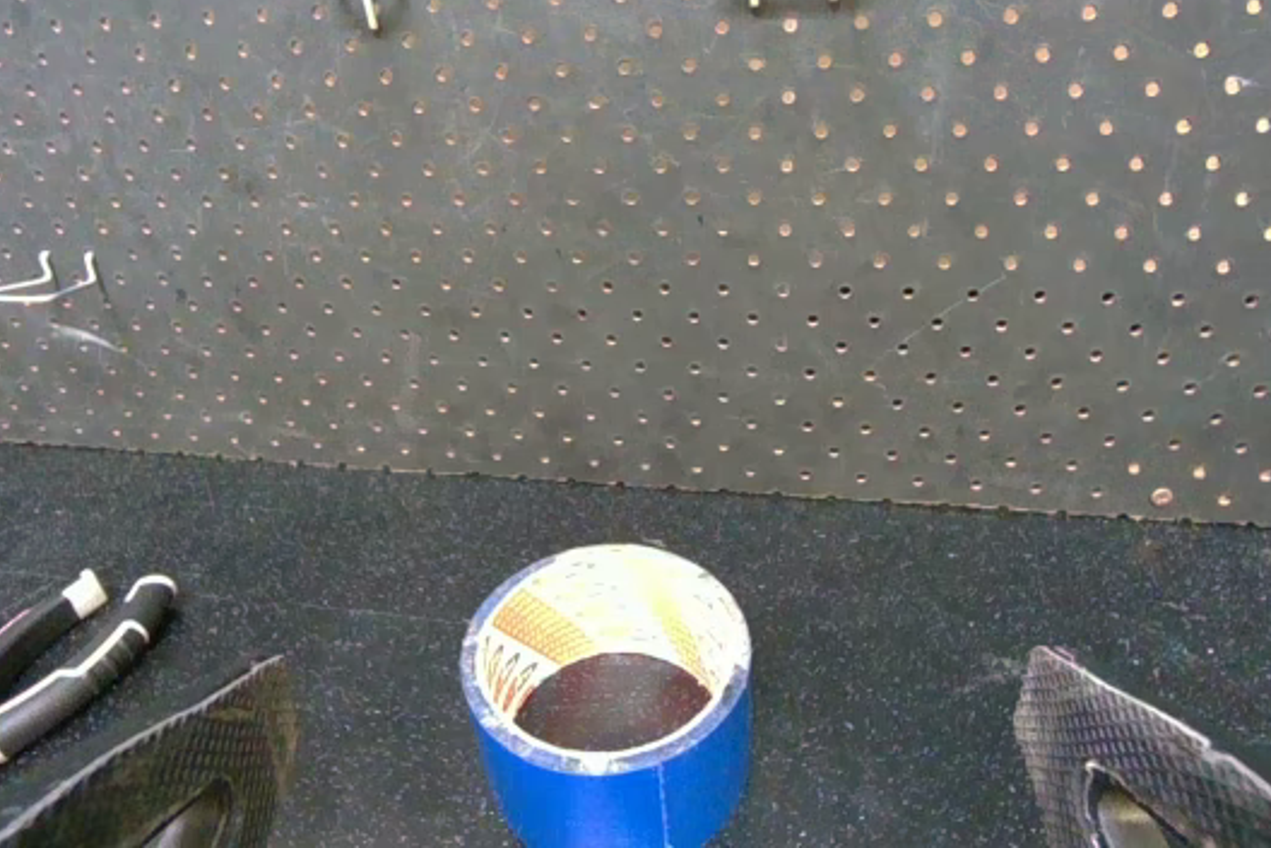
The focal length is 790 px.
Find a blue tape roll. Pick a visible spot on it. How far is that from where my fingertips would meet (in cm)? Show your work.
Where the fingertips would meet: at (660, 664), depth ≈ 9.9 cm
Blue tape roll: at (643, 798), depth ≈ 21.4 cm
Ahead = object depth − fingertip depth = 21.4 − 9.9 = 11.5 cm
Right of the fingertips ≈ -0.4 cm
Down from the fingertips ≈ 7.2 cm
Straight-line distance = √(ahead² + right² + down²) = √(11.5² + (-0.4)² + 7.2²) = 13.6 cm
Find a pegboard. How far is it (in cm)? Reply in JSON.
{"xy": [954, 242], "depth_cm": 31.1}
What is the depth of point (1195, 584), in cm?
31.6
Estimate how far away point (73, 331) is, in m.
0.424
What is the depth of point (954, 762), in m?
0.255
